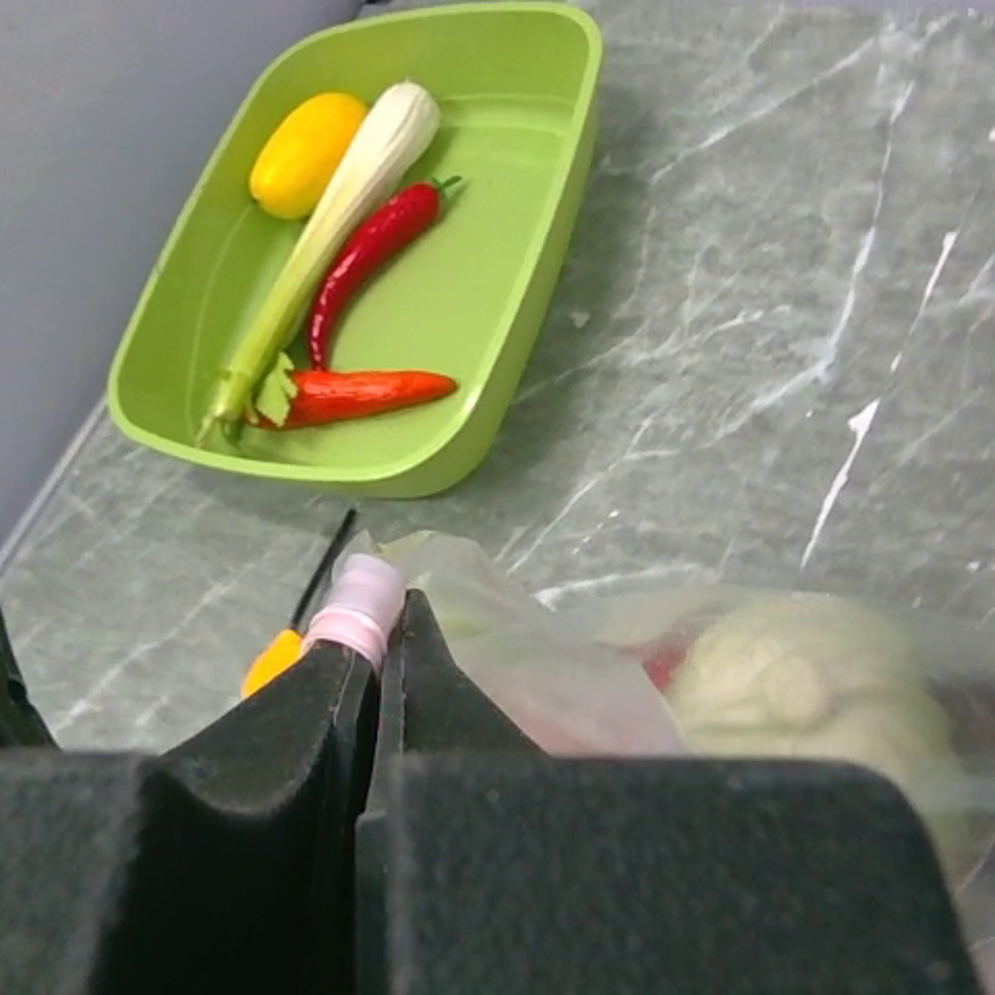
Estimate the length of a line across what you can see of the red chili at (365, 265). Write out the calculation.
Physical size ≈ 14.0 cm
Edge pixels: (308, 345), (426, 182)
Apparent size = sqrt((426 - 308)^2 + (345 - 182)^2) = 201 px
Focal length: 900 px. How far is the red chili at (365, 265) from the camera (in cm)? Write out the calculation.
Distance from the camera = focal length * physical size / apparent size = 900 * 14.0 / 201 = 62.7 cm
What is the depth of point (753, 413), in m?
0.491
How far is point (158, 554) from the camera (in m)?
0.621
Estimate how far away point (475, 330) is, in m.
0.586
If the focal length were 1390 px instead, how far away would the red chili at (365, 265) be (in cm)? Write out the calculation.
Distance from the camera = focal length * physical size / apparent size = 1390 * 14.0 / 201 = 96.8 cm
